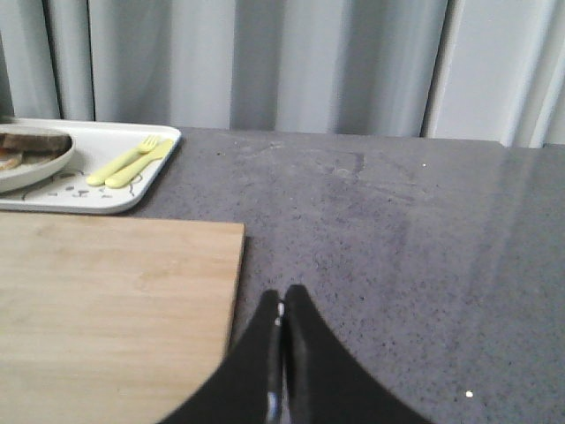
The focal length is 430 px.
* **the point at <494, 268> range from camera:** 395 millimeters
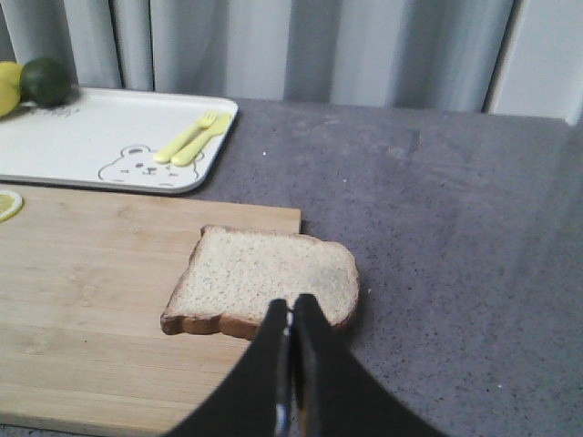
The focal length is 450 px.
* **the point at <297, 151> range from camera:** 591 millimeters
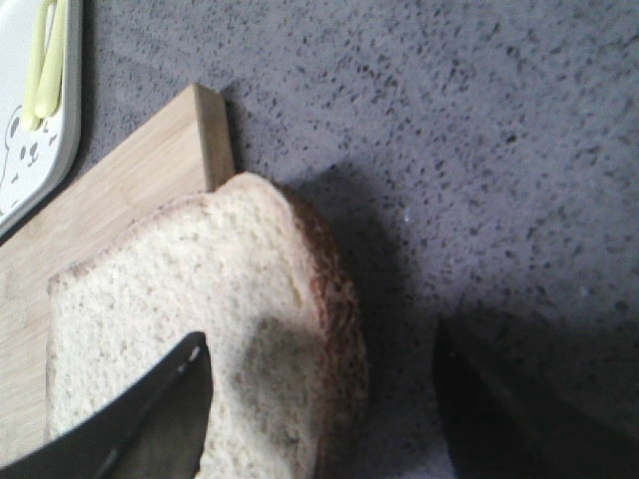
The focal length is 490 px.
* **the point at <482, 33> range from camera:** 144 millimeters
